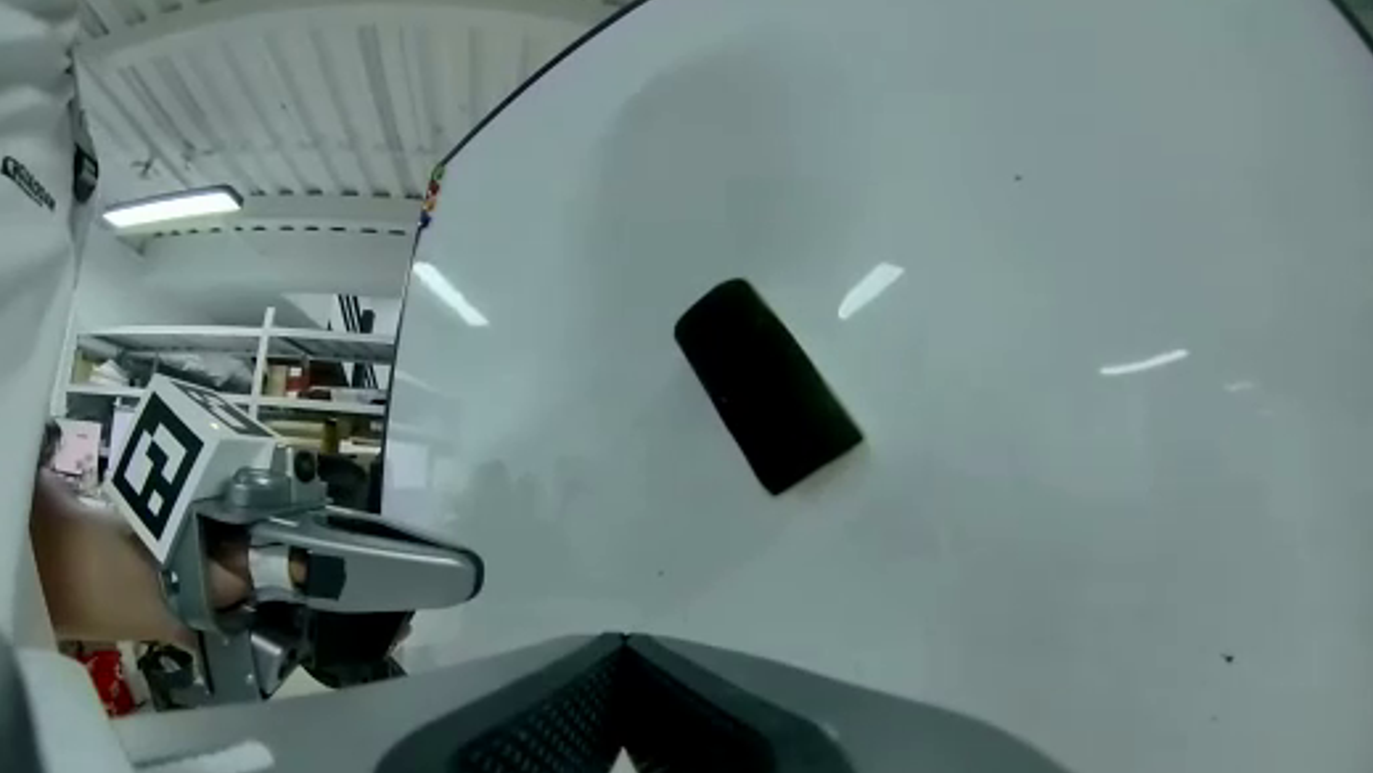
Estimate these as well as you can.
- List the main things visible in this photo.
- Black block, white board, gripper, marker cube, shelves, ceiling light
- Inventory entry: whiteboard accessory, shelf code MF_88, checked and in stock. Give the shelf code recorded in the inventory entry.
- MF_88
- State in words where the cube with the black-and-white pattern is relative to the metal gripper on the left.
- The patterned cube is attached on top of the gripper on the left.
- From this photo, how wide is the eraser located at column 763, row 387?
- Roughly 6.2 cm.
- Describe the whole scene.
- A gripper camera looks at a glossy white surface with a dark, rounded block on it and light reflections around it. On the left, a hand holds another gripper carrying a cube with a black-and-white marker. Behind it are cluttered white shelves and a lit lamp under a ribbed ceiling.
